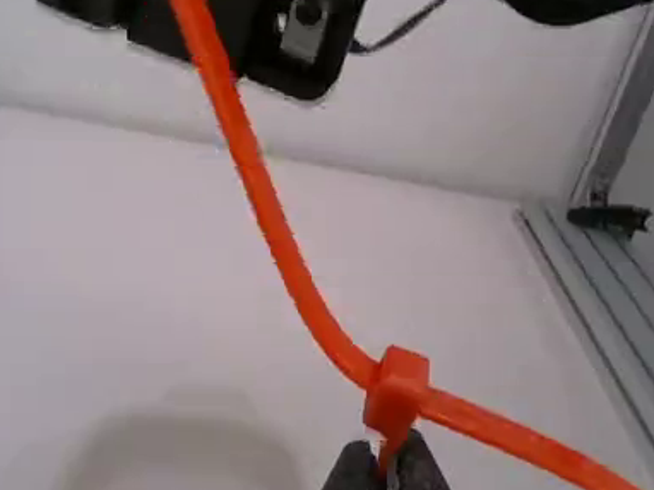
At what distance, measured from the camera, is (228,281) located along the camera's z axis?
62.8cm

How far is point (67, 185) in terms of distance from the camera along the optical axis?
28.39 inches

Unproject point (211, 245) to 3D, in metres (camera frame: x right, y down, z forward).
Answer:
(-0.114, 0.000, 0.677)

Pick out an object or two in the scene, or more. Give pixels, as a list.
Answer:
- orange-red strap [267, 223]

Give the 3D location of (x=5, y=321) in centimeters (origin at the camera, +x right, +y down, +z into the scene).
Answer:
(-24.1, 5.7, 52.4)

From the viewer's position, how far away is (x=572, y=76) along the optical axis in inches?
33.73

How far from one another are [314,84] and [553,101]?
0.800 m

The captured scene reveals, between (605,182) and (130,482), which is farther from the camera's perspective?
(605,182)

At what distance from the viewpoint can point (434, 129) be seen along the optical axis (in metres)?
0.891

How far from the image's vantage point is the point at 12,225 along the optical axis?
2.098 ft

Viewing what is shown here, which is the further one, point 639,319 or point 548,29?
point 548,29

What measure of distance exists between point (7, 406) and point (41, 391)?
0.023 m

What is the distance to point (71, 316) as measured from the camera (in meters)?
0.544

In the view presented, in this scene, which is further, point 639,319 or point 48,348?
point 639,319

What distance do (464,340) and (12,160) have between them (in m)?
0.518

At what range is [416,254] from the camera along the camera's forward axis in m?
0.747

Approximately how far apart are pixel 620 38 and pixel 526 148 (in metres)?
0.186

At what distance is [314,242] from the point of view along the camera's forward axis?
0.724m
